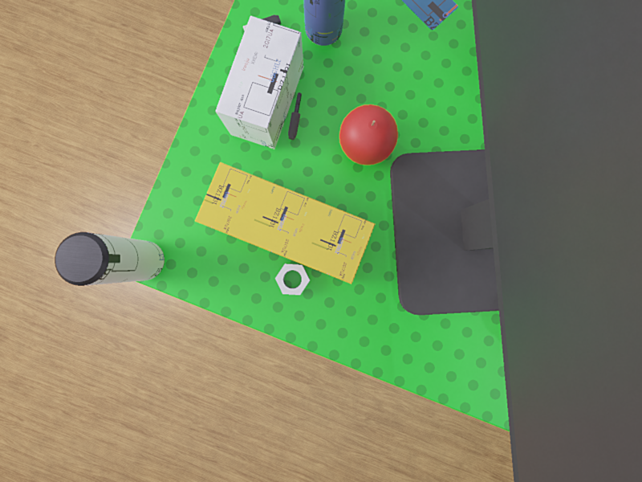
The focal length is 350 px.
What's the range from the camera to the box at x=285, y=222? A rough figure will do. Spell it out. forty-one centimetres
What's the range from the camera to the can at x=107, y=259? A rough figure will do. Spell it out. thirty-four centimetres
What's the range from the camera to the monitor at x=544, y=230? A rough figure will do. Spell it out. twenty-nine centimetres
